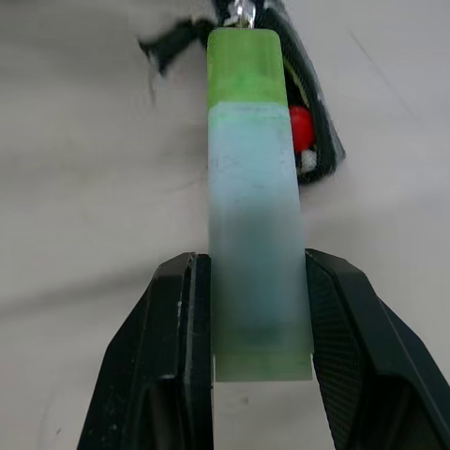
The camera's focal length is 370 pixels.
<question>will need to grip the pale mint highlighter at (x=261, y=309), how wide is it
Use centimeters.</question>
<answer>2.3 centimeters, roughly.</answer>
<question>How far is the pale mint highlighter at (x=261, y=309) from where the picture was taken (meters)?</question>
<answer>0.085 meters from the camera.</answer>
